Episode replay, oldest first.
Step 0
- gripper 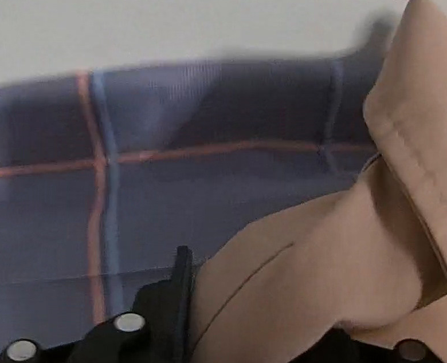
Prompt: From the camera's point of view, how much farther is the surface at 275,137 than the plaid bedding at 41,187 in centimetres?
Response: Approx. 4.7 centimeters.

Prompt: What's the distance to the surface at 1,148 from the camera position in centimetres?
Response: Approx. 23.7 centimeters.

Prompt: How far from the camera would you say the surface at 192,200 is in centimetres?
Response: Approx. 26.0 centimeters.

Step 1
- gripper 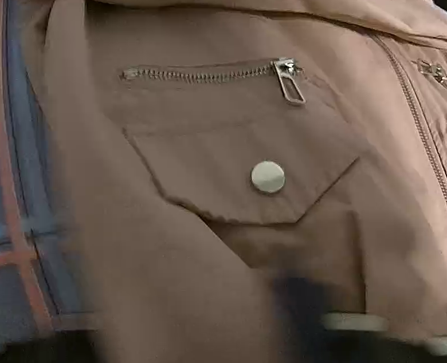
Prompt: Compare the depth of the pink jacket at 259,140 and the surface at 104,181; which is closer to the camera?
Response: The surface at 104,181.

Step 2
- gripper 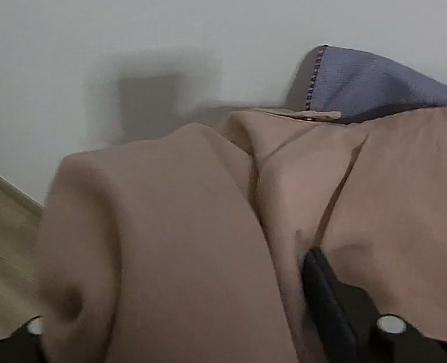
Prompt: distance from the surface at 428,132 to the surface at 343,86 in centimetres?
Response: Approx. 6.7 centimeters.

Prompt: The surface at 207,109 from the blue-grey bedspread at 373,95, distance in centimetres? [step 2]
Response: Approx. 15.9 centimeters.

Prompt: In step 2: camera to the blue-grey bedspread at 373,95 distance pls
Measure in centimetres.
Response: Approx. 21.1 centimeters.

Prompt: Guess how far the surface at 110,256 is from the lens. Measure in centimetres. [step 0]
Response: Approx. 22.5 centimeters.

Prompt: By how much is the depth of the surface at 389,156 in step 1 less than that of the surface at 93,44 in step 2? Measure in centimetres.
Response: 13.6 centimeters.

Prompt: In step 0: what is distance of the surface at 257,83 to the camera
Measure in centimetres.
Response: Approx. 26.0 centimeters.

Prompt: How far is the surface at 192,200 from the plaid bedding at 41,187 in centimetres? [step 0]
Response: Approx. 11.9 centimeters.

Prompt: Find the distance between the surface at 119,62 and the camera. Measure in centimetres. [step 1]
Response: Approx. 15.6 centimeters.

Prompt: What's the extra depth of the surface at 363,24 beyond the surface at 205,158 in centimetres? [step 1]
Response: Approx. 8.6 centimeters.

